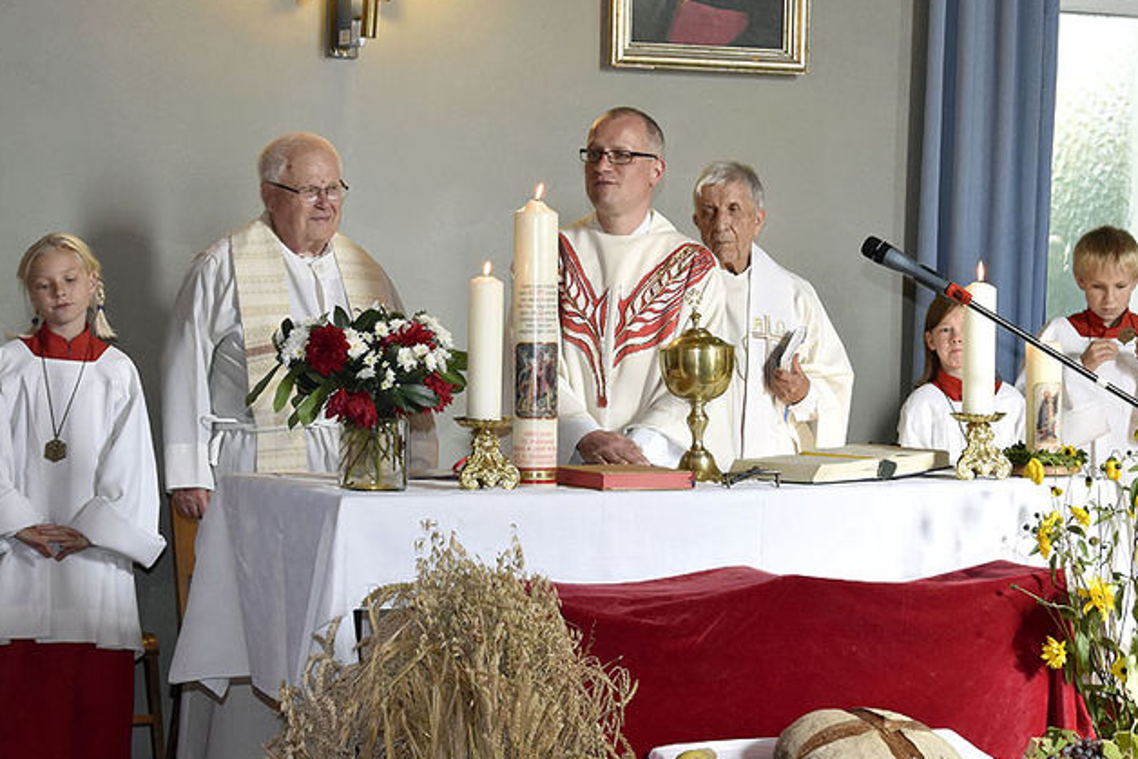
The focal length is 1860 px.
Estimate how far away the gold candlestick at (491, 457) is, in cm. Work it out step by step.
Edges: (486, 418), (486, 489)
Actual size ≈ 13.1 cm
Size in the image = 489 − 418 = 71 px
Depth = focal length × actual size / size in the image = 1860 × 13.1 / 71 = 343.2 cm
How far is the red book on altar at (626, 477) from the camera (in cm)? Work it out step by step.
Edges: (556, 477), (693, 477)
Actual size ≈ 25.8 cm
Size in the image = 693 − 556 = 137 px
Depth = focal length × actual size / size in the image = 1860 × 25.8 / 137 = 350.3 cm
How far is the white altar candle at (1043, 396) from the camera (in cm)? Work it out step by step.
Edges: (1043, 342), (1043, 450)
Actual size ≈ 24.2 cm
Size in the image = 450 − 342 = 108 px
Depth = focal length × actual size / size in the image = 1860 × 24.2 / 108 = 416.8 cm
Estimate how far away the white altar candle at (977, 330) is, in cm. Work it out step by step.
Edges: (979, 264), (979, 415)
Actual size ≈ 32.6 cm
Size in the image = 415 − 264 = 151 px
Depth = focal length × actual size / size in the image = 1860 × 32.6 / 151 = 401.6 cm
